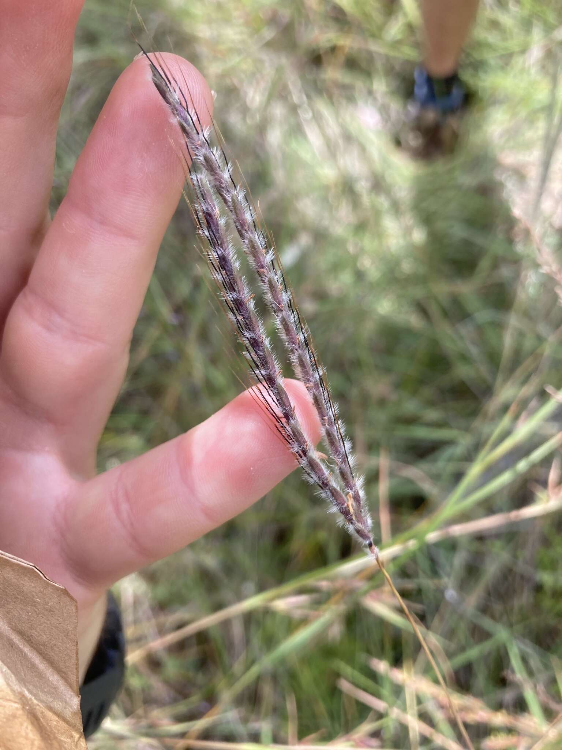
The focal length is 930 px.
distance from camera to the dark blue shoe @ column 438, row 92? Its depth is about 1578 mm.
